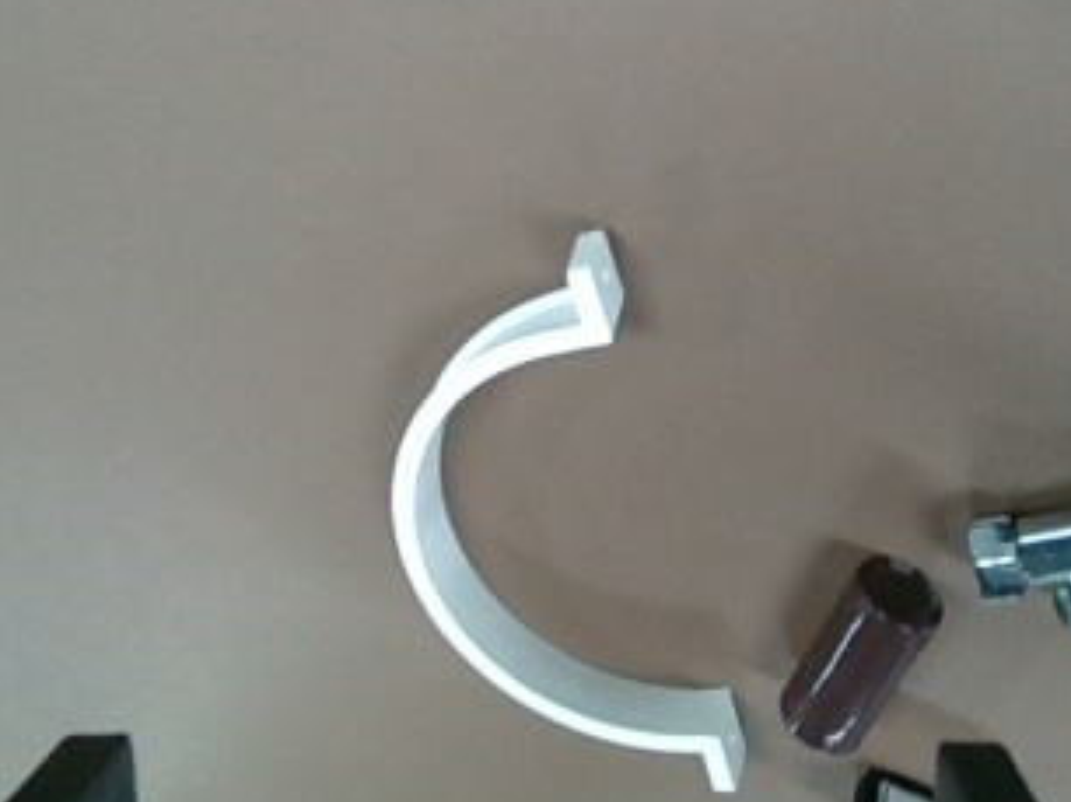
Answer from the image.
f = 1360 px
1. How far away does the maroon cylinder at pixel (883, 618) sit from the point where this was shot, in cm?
The camera is 40.8cm from the maroon cylinder at pixel (883, 618).
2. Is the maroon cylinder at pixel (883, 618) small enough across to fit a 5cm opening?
yes
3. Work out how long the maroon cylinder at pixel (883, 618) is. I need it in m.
around 0.066m
